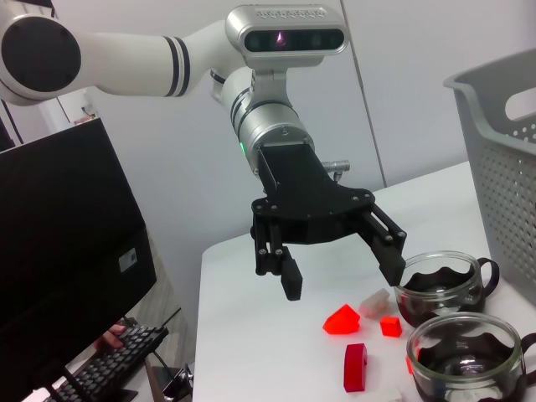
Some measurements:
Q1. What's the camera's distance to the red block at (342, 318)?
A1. Roughly 48.6 centimeters from the viewpoint.

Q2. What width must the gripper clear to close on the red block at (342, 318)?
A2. It's about 3.3 centimeters across.

